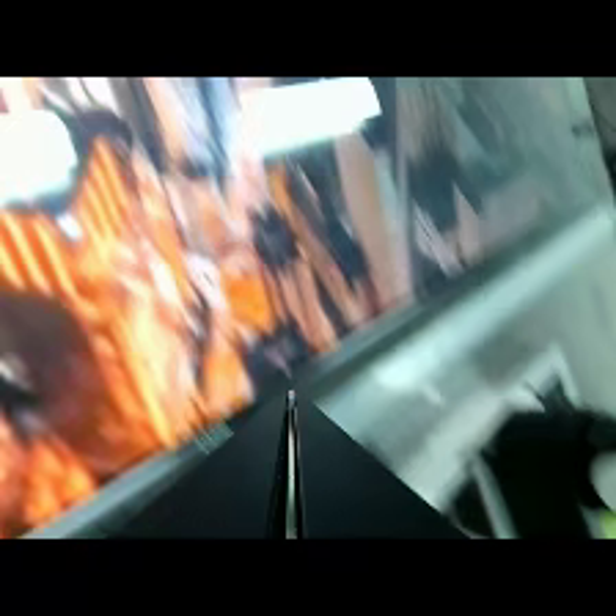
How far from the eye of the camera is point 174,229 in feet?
1.359

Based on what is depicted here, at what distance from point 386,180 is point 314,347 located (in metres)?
0.180

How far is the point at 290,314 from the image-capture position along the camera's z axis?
0.478m

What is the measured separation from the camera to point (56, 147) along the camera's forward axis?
0.364 meters

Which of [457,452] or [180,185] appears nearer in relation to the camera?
[180,185]

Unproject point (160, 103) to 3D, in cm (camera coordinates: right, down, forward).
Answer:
(-8.0, -13.5, 41.5)

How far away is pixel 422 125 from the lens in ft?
2.059

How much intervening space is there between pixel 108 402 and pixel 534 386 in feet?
1.588

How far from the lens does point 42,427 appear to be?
0.343 metres

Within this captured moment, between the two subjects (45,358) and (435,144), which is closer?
(45,358)

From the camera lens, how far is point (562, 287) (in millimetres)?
815

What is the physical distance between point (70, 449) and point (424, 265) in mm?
372

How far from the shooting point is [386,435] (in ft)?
1.748

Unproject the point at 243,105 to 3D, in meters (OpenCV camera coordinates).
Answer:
(-0.031, -0.150, 0.466)

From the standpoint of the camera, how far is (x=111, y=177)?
386 millimetres

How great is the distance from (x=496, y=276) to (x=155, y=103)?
42.7cm

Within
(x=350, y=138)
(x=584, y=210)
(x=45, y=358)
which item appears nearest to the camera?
(x=45, y=358)

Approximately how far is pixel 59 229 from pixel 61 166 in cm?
3.6

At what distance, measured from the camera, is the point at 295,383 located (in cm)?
47.4

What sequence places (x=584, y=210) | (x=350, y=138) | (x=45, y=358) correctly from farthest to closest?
(x=584, y=210), (x=350, y=138), (x=45, y=358)

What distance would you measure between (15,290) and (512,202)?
0.577 metres

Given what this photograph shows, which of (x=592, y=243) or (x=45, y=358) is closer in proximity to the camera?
(x=45, y=358)

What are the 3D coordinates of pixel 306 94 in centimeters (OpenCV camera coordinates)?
(1.5, -17.4, 51.5)
